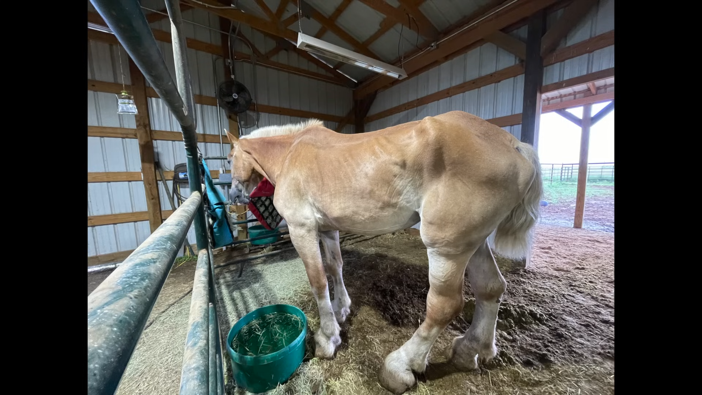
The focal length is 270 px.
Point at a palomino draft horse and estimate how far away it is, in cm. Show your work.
Pixel: (400, 197)
Opposite edges: (227, 134), (522, 256)
Apparent size = √((522 − 227)² + (256 − 134)²) = 319 px
True size ≈ 175.1 cm
Distance = focal length × true size / apparent size = 270 × 175.1 / 319 = 148.2 cm
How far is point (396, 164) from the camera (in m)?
1.393
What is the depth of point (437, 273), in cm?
142.4
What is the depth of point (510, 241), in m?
1.544
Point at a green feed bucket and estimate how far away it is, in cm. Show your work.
Pixel: (268, 362)
Opposite edges: (245, 388), (296, 307)
Apparent size = √((296 − 245)² + (388 − 307)²) = 96 px
True size ≈ 52.1 cm
Distance = focal length × true size / apparent size = 270 × 52.1 / 96 = 146.5 cm
